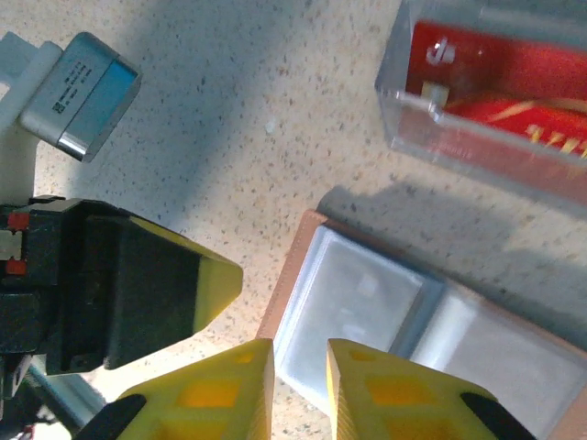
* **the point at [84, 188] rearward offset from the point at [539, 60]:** 20 cm
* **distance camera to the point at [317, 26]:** 20 cm
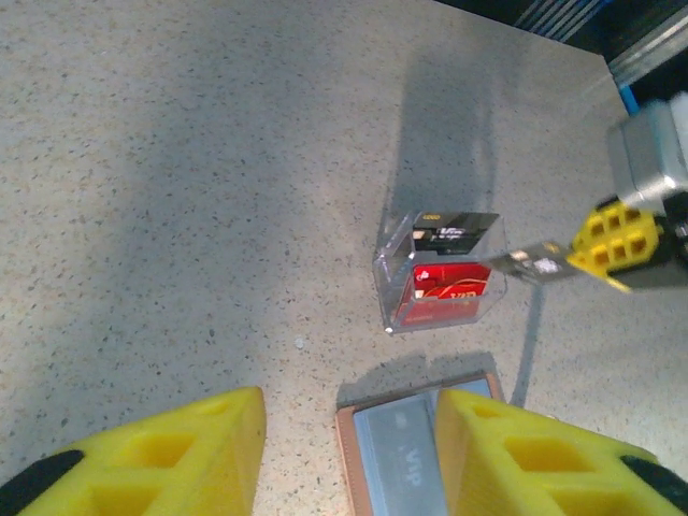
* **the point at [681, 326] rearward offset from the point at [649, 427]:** 9 cm
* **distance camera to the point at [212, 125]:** 34 cm
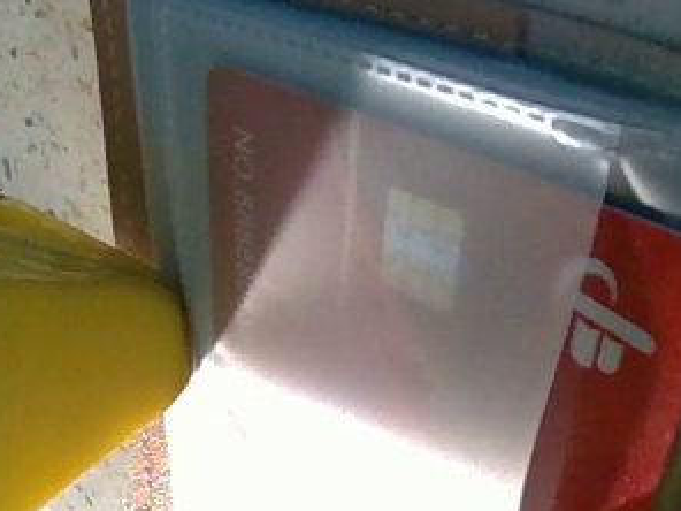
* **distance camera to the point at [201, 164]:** 11 cm
